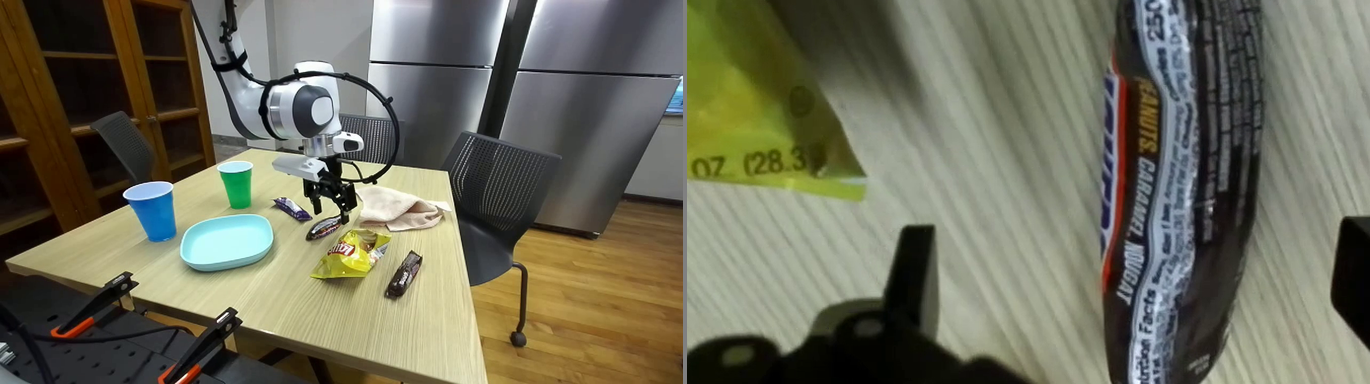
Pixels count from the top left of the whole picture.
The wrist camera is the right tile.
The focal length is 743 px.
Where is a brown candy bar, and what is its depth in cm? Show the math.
Pixel: (1184, 166)
Opposite edges: (1103, 153), (1261, 157)
Size in pixels = sqrt((1261 - 1103)^2 + (157 - 153)^2) = 158 px
Real size ≈ 3.6 cm
Distance from the camera = focal length * real size / size in pixels = 743 * 3.6 / 158 = 16.9 cm
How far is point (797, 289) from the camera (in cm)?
22.4
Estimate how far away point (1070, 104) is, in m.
0.194
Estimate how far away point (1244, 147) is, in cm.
16.7
